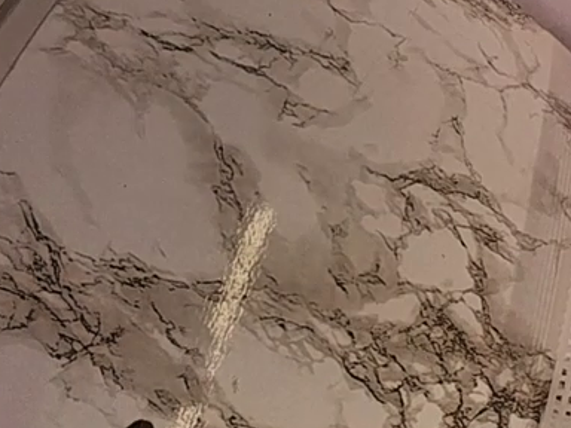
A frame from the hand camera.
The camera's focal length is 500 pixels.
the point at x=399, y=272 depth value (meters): 0.288
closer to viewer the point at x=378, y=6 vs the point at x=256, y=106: point at x=256, y=106
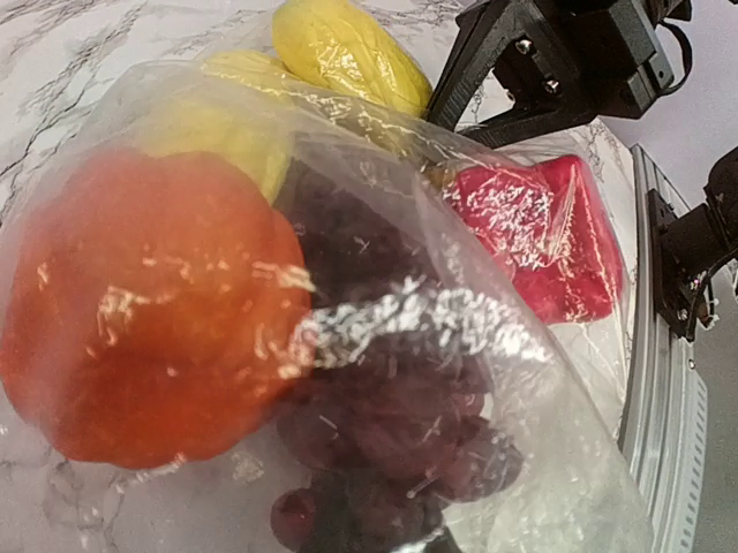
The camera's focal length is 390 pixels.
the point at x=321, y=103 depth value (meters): 0.140
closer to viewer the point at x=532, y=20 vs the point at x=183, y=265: point at x=183, y=265
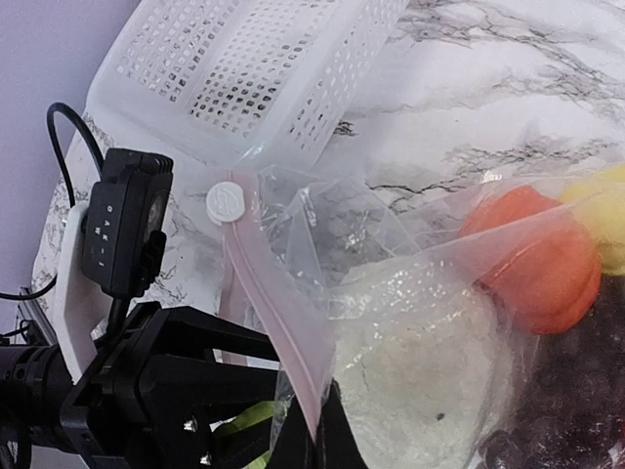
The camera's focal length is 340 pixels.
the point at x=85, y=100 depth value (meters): 0.577
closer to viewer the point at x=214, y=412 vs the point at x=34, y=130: point at x=214, y=412
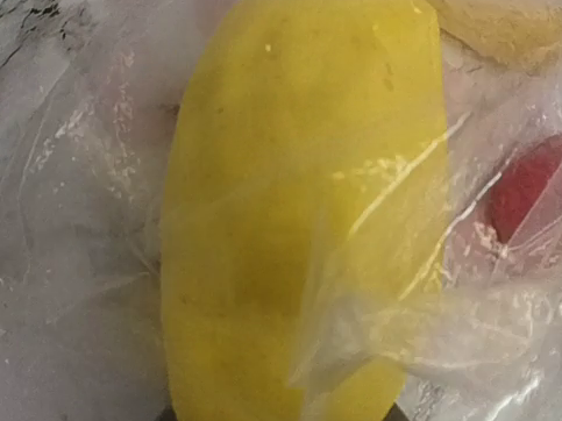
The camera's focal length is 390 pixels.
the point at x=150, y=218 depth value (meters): 0.099
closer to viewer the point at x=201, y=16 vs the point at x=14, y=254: point at x=14, y=254
